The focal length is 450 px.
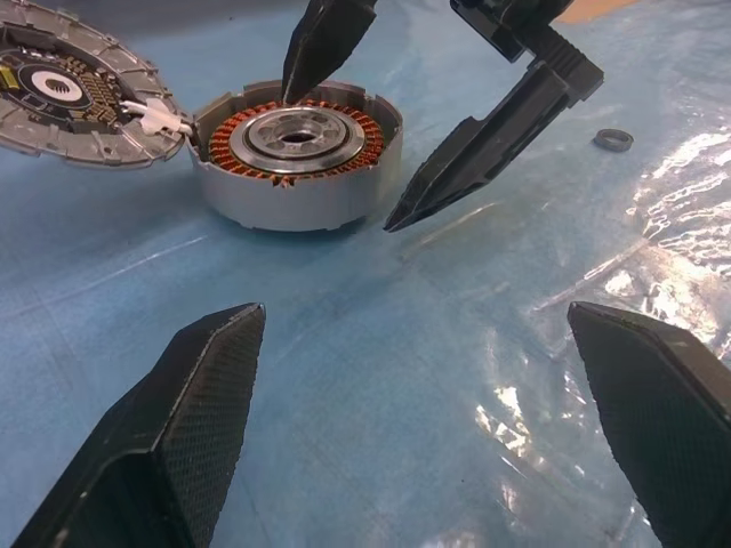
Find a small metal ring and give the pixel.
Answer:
[613,139]

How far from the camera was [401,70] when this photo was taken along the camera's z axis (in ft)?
1.108

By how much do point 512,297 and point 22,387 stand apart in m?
0.175

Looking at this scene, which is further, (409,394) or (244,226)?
(244,226)

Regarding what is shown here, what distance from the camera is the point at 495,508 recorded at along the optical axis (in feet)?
0.396

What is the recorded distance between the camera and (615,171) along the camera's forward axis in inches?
9.53

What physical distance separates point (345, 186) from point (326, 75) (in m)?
0.049

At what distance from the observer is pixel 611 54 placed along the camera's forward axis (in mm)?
366

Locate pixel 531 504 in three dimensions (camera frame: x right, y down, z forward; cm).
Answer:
(4.5, 6.2, 12.1)

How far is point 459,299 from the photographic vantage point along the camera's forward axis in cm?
17.4

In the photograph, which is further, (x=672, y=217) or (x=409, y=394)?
(x=672, y=217)

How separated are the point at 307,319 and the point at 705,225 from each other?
191 mm

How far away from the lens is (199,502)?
68mm

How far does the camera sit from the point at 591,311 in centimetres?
9.1

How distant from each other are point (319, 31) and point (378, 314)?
112 millimetres

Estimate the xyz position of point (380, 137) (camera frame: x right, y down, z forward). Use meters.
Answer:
(0.007, -0.063, 0.206)

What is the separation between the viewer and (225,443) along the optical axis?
79 mm

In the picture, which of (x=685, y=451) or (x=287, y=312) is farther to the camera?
(x=287, y=312)
